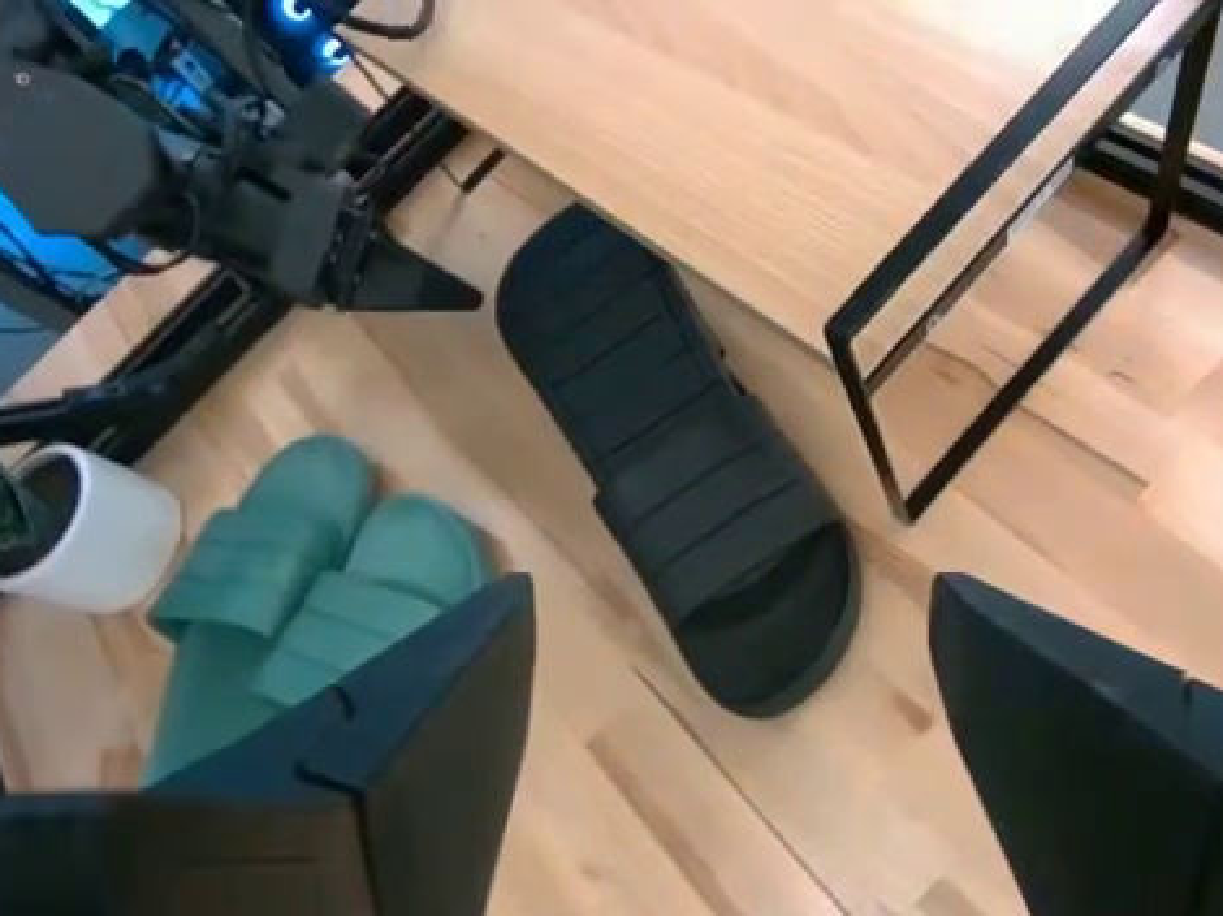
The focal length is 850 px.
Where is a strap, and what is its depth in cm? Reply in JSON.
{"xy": [716, 503], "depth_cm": 40.6}
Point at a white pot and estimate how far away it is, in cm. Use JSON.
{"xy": [97, 573], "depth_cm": 54.1}
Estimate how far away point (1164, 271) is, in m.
0.426
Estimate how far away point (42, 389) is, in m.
0.694
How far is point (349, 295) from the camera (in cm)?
42.8
